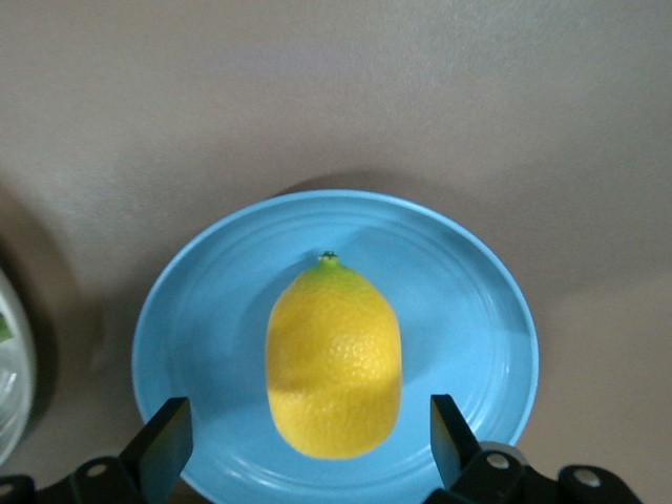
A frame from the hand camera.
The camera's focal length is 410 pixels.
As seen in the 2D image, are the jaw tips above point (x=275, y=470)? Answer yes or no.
Yes.
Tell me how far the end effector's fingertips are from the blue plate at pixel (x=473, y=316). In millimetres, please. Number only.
93
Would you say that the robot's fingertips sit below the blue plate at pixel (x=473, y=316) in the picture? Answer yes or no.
Yes.
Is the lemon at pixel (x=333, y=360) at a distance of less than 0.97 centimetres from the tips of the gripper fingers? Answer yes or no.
No.
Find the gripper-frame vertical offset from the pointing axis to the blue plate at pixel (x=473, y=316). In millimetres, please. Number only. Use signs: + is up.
23
